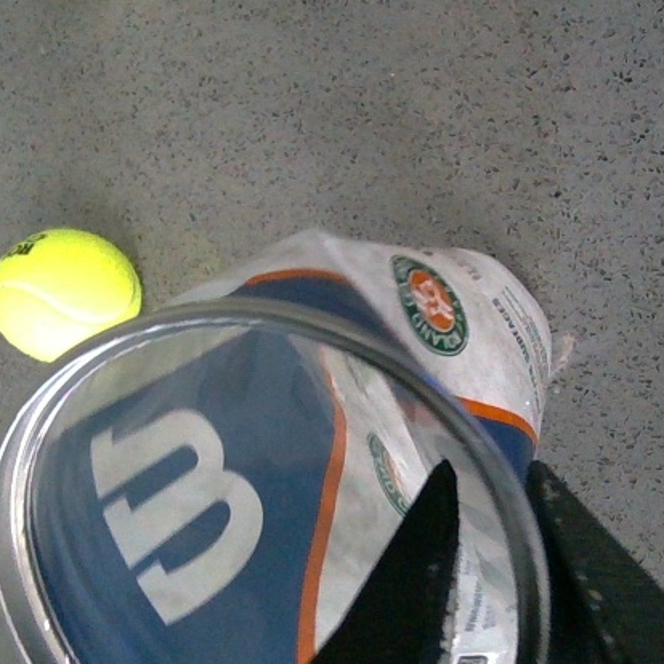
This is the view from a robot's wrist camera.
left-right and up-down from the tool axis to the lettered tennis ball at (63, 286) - left 17.8 centimetres / down 5.4 centimetres
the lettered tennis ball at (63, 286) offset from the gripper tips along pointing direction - 20.0 centimetres
